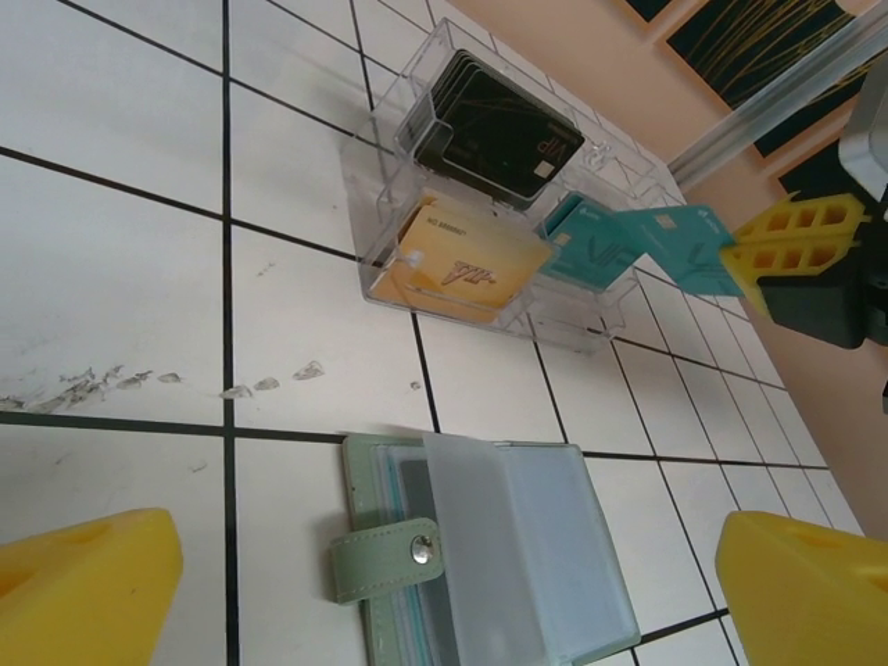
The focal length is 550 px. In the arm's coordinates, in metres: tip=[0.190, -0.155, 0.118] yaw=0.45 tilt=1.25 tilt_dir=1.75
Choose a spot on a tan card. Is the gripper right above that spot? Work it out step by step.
Tan card: at (458, 265)
Going straight down, the gripper lands at: (206, 638)
Offset right in the image ≈ 0.071 m
Offset up in the image ≈ 0.180 m
Image right, in the arm's axes = (cos(yaw), sin(yaw)) = (cos(0.45), sin(0.45)) = (0.900, 0.435)
Image up, in the arm's axes = (-sin(yaw), cos(yaw)) = (-0.435, 0.900)
Move = offset right · image right + offset up · image up = 0.071 · (0.900, 0.435) + 0.180 · (-0.435, 0.900) = (-0.014, 0.193) m
New position = tip + move = (0.190, -0.155) + (-0.014, 0.193) = (0.176, 0.038) m
Distance to move = √((-0.014)² + 0.193²) = 0.194 m
Lined up (within 0.02 m)? 0.194 ≥ 0.02, so no
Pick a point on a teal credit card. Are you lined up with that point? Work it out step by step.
Teal credit card: at (683, 236)
Going straight down, the gripper lands at: (206, 638)
Offset right in the image ≈ 0.151 m
Offset up in the image ≈ 0.186 m
Image right, in the arm's axes = (cos(yaw), sin(yaw)) = (cos(0.45), sin(0.45)) = (0.900, 0.435)
Image up, in the arm's axes = (-sin(yaw), cos(yaw)) = (-0.435, 0.900)
Move = offset right · image right + offset up · image up = 0.151 · (0.900, 0.435) + 0.186 · (-0.435, 0.900) = (0.055, 0.233) m
New position = tip + move = (0.190, -0.155) + (0.055, 0.233) = (0.245, 0.078) m
Distance to move = √(0.055² + 0.233²) = 0.239 m
Lined up (within 0.02 m)? 0.239 ≥ 0.02, so no
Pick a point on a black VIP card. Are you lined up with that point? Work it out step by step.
Black VIP card: at (493, 132)
Going straight down, the gripper lands at: (206, 638)
Offset right in the image ≈ 0.052 m
Offset up in the image ≈ 0.223 m
Image right, in the arm's axes = (cos(yaw), sin(yaw)) = (cos(0.45), sin(0.45)) = (0.900, 0.435)
Image up, in the arm's axes = (-sin(yaw), cos(yaw)) = (-0.435, 0.900)
Move = offset right · image right + offset up · image up = 0.052 · (0.900, 0.435) + 0.223 · (-0.435, 0.900) = (-0.050, 0.223) m
New position = tip + move = (0.190, -0.155) + (-0.050, 0.223) = (0.140, 0.068) m
Distance to move = √((-0.050)² + 0.223²) = 0.229 m
Lined up (within 0.02 m)? 0.229 ≥ 0.02, so no
